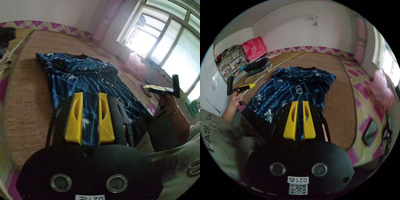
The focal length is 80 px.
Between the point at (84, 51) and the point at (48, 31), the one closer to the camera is the point at (84, 51).
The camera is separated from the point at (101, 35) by 176.1 cm.
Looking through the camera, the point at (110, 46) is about 179.3 cm away.
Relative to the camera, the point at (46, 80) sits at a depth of 35.7 cm.
